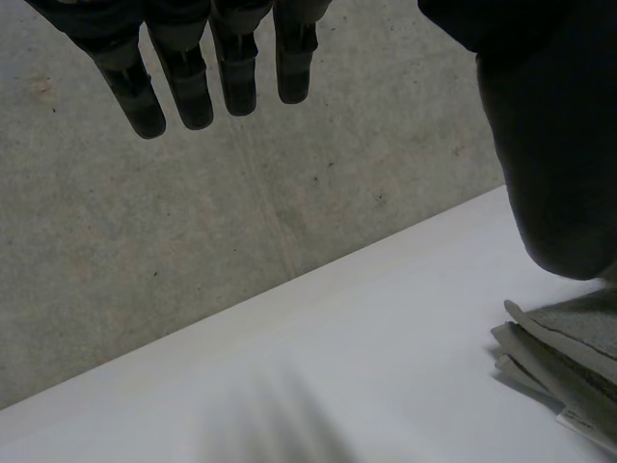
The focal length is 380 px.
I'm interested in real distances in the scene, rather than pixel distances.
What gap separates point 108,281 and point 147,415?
0.275 m

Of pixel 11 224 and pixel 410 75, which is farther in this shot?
pixel 410 75

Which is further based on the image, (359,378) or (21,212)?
(21,212)

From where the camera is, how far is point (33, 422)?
18.20 inches

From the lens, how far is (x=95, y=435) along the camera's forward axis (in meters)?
0.371

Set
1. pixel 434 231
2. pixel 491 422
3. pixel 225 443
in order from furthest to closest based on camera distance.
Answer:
pixel 434 231 > pixel 225 443 > pixel 491 422

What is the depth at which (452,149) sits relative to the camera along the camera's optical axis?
774mm

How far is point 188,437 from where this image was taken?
1.031 feet

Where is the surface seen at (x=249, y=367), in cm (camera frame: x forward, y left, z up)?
(39.7, 6.3, -14.0)

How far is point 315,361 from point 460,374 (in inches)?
5.52

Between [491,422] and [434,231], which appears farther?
[434,231]

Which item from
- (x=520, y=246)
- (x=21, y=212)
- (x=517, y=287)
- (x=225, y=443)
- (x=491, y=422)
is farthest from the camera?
(x=21, y=212)

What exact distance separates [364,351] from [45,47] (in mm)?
592

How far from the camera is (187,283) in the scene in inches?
24.39

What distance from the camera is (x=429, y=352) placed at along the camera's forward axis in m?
0.311

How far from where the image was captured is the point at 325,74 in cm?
67.1

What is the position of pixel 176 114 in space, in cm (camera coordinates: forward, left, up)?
(59.4, 20.9, 19.0)

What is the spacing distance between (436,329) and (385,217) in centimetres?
41.0

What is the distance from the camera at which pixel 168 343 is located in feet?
1.869

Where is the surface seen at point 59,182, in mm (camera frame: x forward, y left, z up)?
(548, 365, 76)

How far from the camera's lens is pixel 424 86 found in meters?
0.741

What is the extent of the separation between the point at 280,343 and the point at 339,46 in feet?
1.741

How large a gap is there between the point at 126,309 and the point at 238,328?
0.656 feet
